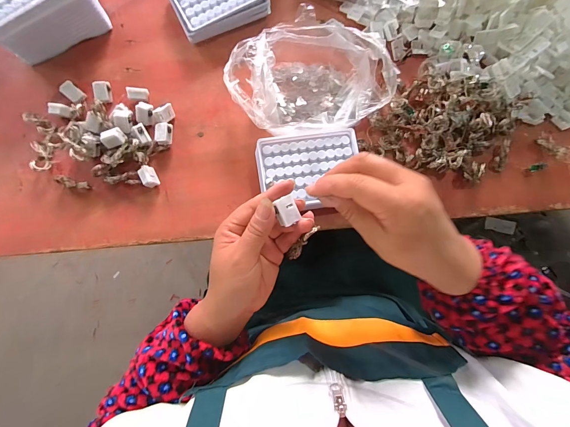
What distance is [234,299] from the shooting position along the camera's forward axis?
278 millimetres

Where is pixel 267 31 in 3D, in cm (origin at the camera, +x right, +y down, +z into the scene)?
(-2.3, -23.7, 38.3)

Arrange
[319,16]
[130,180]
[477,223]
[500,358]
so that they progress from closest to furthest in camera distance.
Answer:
[500,358] → [130,180] → [319,16] → [477,223]

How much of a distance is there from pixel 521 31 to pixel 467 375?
1.544 feet

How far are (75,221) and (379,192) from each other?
1.283 feet

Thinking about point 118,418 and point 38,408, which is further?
point 38,408

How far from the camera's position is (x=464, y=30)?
1.441 ft

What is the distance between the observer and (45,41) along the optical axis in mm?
397

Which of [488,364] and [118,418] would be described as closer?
[118,418]

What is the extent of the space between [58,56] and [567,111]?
75.7 centimetres

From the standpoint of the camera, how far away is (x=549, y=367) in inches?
10.39

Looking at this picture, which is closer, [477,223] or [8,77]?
[8,77]

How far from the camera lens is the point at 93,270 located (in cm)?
88.0

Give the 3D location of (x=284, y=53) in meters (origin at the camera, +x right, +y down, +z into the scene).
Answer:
(0.000, -0.238, 0.436)

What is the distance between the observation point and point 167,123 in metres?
0.395

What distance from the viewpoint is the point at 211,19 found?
41.6 centimetres

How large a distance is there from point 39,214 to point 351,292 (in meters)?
0.443

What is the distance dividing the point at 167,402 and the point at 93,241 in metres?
0.222

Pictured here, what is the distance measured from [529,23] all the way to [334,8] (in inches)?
11.06

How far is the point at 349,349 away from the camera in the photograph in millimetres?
297

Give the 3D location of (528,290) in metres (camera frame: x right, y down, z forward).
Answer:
(0.202, 0.063, 0.244)

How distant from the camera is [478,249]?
0.263 metres

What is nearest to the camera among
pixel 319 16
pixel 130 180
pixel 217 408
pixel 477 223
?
pixel 217 408
